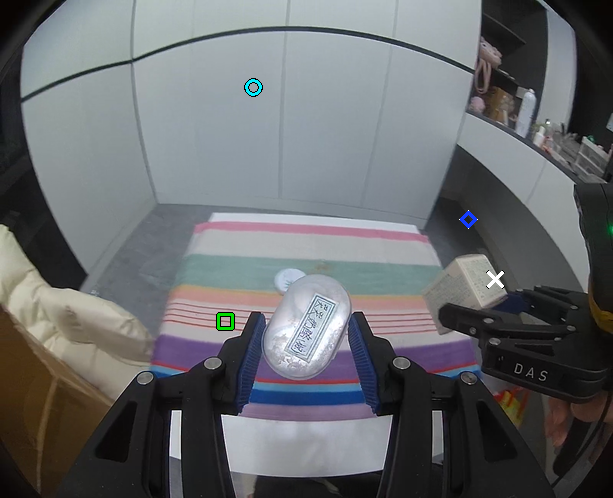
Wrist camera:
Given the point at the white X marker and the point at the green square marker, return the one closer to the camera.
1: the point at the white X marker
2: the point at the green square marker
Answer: 1: the point at the white X marker
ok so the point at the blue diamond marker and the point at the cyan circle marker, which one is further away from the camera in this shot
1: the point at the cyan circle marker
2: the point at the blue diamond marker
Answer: 2: the point at the blue diamond marker
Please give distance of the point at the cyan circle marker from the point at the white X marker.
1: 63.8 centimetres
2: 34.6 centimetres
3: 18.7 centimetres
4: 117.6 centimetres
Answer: 4: 117.6 centimetres
